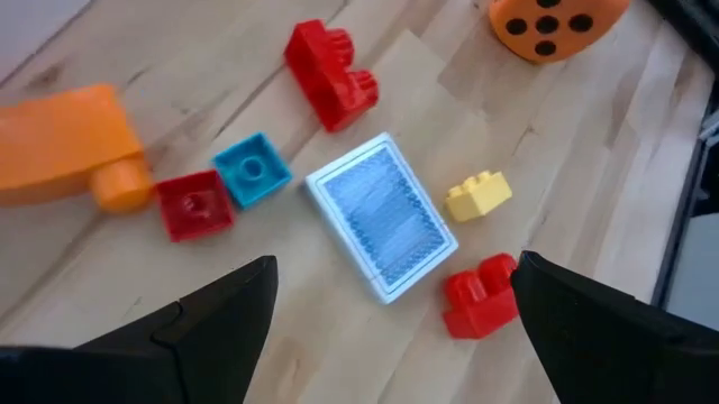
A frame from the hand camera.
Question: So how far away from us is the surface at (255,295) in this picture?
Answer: 8.9 cm.

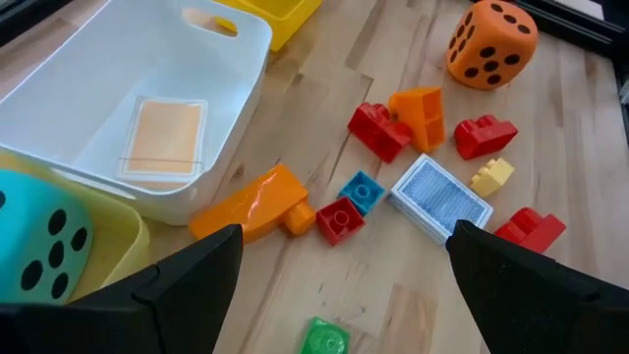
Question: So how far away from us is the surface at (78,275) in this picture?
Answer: 23.1 cm.

